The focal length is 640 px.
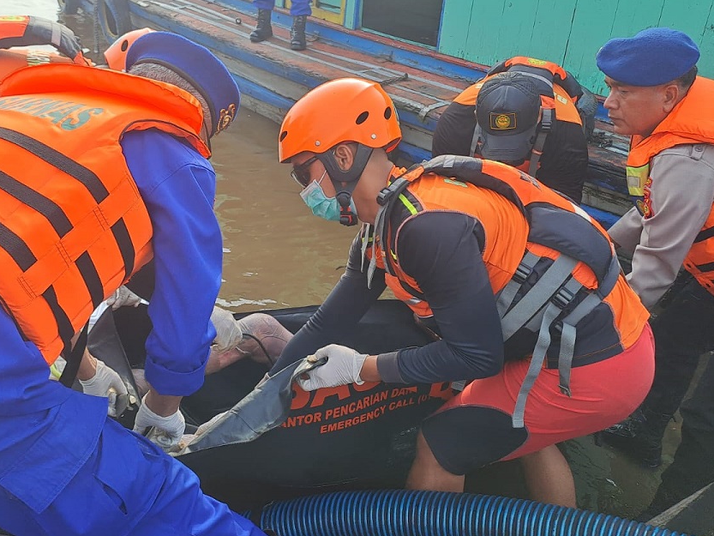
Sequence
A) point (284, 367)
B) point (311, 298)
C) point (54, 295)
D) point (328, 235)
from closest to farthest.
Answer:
point (54, 295) → point (284, 367) → point (311, 298) → point (328, 235)

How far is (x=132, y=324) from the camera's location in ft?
9.44

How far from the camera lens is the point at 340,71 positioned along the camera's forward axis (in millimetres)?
6455

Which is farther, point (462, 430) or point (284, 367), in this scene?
point (284, 367)

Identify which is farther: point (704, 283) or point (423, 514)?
point (704, 283)

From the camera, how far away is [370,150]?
2.10 meters

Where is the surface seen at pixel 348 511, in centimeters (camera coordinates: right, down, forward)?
(-3, 84, 220)

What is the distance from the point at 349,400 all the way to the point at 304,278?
2.28 m

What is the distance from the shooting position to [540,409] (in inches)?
82.3

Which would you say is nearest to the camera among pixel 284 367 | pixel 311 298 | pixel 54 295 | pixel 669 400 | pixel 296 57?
pixel 54 295

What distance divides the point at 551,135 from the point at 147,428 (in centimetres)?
256

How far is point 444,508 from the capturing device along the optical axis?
6.89 ft

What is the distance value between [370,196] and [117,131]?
0.90 m

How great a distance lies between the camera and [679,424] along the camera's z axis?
137 inches

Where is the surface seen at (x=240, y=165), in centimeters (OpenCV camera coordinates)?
(-115, -101, 626)

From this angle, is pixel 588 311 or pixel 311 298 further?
pixel 311 298

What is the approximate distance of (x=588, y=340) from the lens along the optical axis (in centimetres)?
203

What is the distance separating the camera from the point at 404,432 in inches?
102

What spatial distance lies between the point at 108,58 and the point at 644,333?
2153mm

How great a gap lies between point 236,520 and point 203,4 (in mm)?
8960

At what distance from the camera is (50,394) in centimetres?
137

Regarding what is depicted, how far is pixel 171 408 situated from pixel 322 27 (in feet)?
21.0

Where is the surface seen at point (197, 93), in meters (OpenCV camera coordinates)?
(-0.49, -0.53, 1.94)
